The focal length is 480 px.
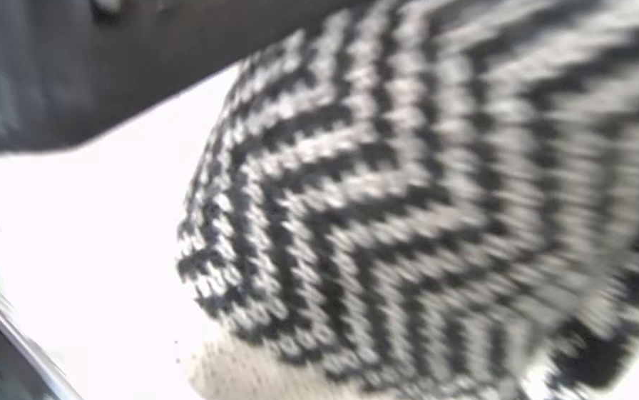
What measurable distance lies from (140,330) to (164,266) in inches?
1.69

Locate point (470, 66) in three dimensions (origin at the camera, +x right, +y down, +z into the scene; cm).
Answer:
(2.6, -2.1, 7.8)

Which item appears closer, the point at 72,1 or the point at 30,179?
the point at 72,1

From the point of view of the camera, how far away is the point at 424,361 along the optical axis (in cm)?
11.5

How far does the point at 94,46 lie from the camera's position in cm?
6.5

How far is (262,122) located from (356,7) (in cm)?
2.9

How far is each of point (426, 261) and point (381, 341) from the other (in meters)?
0.024

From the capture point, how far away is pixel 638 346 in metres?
0.121

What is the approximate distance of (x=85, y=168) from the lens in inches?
10.44

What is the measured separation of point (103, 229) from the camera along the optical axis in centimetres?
26.6

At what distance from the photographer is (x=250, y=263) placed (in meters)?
0.109

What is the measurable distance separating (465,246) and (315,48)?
46 mm

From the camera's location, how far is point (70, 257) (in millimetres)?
291

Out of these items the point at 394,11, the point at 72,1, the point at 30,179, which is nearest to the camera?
the point at 72,1

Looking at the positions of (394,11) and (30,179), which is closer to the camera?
(394,11)

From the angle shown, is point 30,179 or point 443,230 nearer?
point 443,230

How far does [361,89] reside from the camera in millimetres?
87

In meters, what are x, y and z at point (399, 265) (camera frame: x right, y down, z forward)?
(0.017, 0.012, 0.100)

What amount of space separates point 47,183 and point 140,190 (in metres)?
0.089

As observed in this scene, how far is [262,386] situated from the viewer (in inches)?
4.99

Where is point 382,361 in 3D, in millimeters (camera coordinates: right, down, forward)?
(15, 35, 116)

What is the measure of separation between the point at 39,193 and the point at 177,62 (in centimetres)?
27.2

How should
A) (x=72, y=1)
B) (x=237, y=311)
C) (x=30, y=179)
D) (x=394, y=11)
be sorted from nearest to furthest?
(x=72, y=1) → (x=394, y=11) → (x=237, y=311) → (x=30, y=179)
